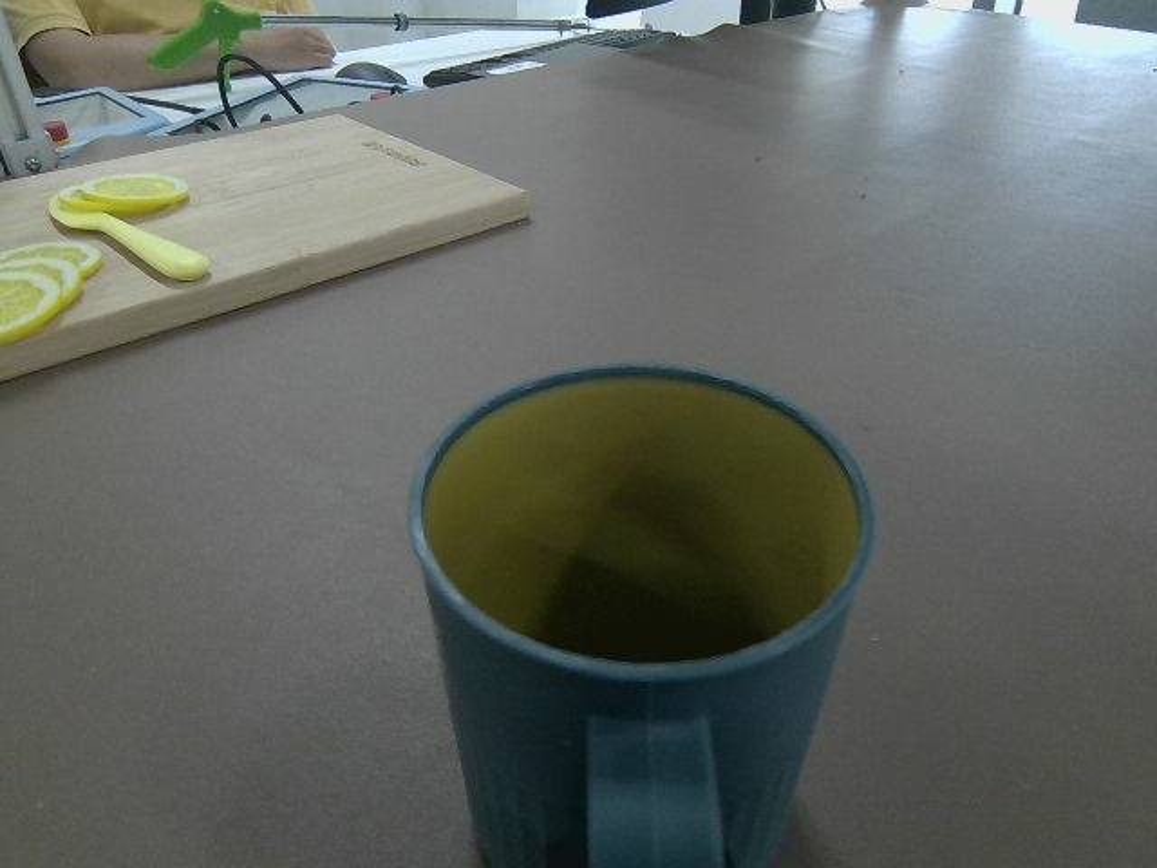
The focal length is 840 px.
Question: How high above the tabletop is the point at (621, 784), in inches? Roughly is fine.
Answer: 3

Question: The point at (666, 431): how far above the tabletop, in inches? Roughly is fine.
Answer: 3

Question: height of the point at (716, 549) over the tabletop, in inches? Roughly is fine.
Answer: 2

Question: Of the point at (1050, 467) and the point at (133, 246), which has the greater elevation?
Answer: point at (133, 246)

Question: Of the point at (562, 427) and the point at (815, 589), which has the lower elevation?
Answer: point at (815, 589)

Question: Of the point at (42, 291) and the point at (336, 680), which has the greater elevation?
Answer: point at (42, 291)

